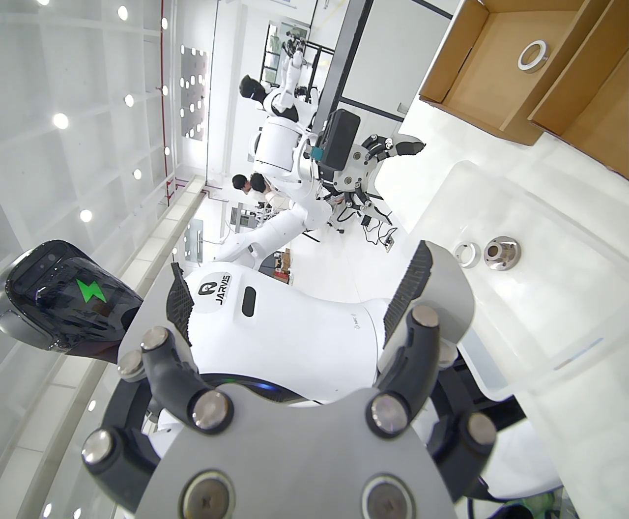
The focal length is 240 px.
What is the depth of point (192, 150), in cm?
557.0
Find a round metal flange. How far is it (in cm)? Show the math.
Pixel: (501, 253)
Opposite edges: (502, 236), (502, 271)
Size in pixels = 271 - 236 = 35 px
Physical size ~ 5.5 cm
Depth = focal length * physical size / size in pixels = 240 * 5.5 / 35 = 37.7 cm
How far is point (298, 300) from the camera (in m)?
0.490
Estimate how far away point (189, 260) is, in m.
5.717
